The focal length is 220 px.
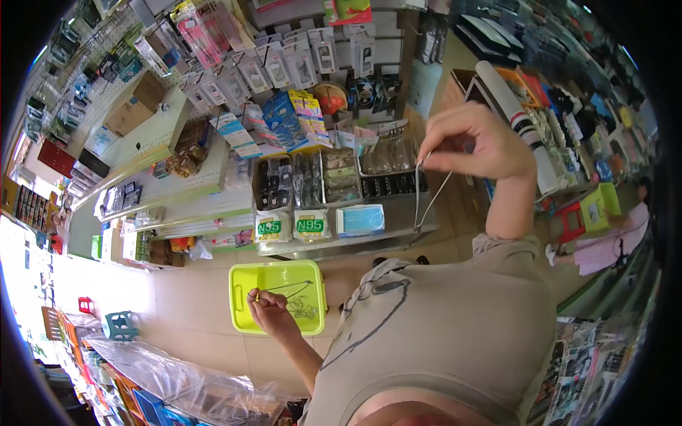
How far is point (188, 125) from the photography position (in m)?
0.80

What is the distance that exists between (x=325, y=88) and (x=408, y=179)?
0.51 m

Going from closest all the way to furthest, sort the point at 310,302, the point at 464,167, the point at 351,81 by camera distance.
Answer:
the point at 464,167, the point at 351,81, the point at 310,302

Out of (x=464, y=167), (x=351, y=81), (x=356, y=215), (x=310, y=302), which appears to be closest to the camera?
(x=464, y=167)

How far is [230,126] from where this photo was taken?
68.3 centimetres

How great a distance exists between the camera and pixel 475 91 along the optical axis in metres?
1.23

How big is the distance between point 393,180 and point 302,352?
733 mm

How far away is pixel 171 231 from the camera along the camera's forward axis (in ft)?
4.62

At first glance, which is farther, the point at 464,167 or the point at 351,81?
the point at 351,81

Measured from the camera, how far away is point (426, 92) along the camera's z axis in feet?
2.34

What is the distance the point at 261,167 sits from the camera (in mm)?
993

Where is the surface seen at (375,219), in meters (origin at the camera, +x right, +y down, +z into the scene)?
(0.153, 0.024, 0.847)

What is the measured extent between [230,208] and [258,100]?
58.2 cm

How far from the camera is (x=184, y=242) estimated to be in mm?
1599

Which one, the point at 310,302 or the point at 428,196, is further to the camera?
the point at 310,302

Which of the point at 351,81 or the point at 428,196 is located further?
the point at 428,196

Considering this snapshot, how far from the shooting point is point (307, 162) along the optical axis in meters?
1.00

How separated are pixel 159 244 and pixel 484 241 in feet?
7.14

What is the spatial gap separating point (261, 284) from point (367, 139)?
3.607 ft

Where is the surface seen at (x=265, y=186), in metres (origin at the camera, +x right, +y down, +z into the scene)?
(-0.331, -0.125, 0.991)

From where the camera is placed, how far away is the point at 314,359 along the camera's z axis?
0.43 meters

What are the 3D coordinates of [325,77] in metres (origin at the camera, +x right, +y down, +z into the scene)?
(-0.033, -0.426, 0.594)

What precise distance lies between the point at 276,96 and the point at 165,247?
6.078 ft
